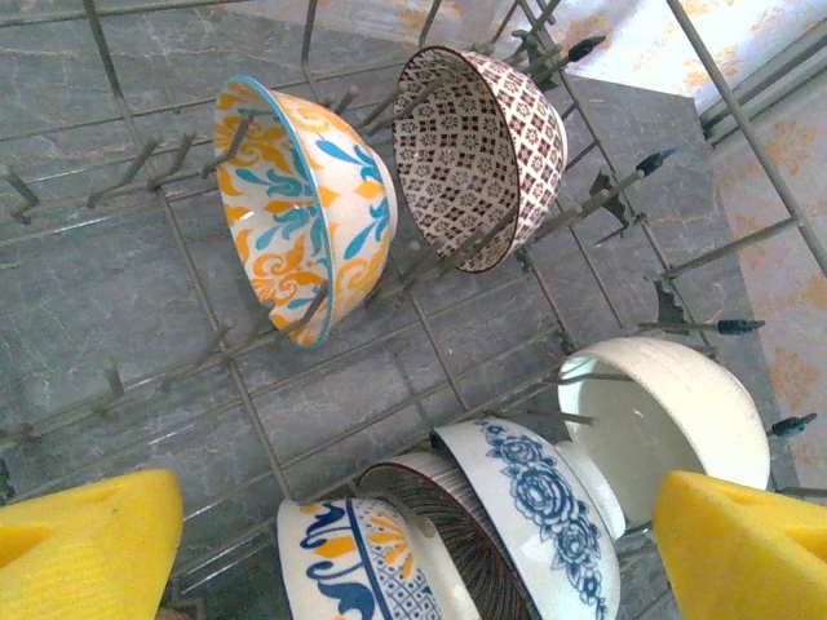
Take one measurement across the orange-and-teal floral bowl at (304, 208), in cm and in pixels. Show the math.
Physical size ~ 9.2 cm
Edge pixels: (272, 90), (347, 314)
Size in the image = sqrt((347 - 272)**2 + (314 - 90)**2) = 236 px
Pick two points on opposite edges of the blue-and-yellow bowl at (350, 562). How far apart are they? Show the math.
Physical size ~ 6.4 cm
Edge pixels: (279, 558), (450, 558)
Size in the image = 450 - 279 = 171 px
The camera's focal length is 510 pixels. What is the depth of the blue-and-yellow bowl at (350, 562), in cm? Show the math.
Depth = focal length * physical size / size in the image = 510 * 6.4 / 171 = 19.1 cm
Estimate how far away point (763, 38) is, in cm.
44.0
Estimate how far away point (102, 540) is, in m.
0.072
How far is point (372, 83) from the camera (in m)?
0.384
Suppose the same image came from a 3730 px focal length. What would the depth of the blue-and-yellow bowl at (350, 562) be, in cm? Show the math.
Depth = focal length * physical size / size in the image = 3730 * 6.4 / 171 = 139.6 cm
